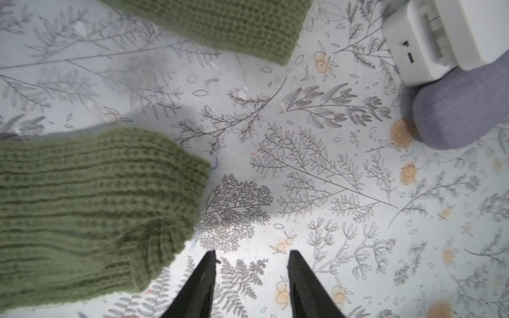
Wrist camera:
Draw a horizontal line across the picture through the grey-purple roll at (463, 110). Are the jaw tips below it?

Yes

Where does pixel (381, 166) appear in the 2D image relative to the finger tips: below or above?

Above

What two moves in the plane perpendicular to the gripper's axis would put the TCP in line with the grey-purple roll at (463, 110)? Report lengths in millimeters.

Right by 172 mm and up by 56 mm

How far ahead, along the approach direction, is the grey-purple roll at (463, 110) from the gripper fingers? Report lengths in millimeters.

86 mm

